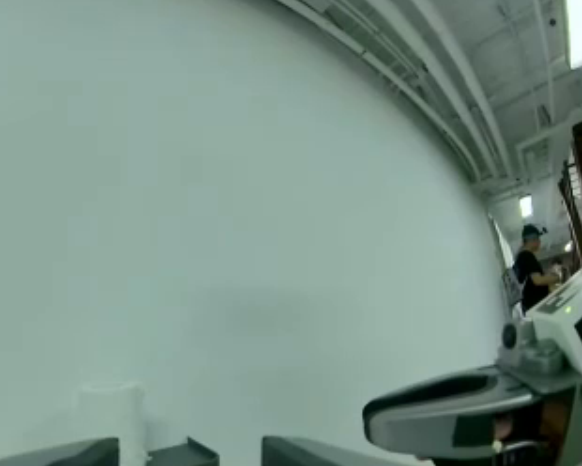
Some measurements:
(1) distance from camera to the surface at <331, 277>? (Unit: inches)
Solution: Around 25.3 inches
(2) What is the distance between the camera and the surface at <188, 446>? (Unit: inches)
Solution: Around 11.1 inches
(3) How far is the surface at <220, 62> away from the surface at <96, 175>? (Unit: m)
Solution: Around 0.491 meters
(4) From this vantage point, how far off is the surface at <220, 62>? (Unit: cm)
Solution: Around 67.9 centimeters
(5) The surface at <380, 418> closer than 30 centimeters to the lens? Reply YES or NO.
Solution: YES
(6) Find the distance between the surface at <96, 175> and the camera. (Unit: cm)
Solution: Around 34.0 centimeters
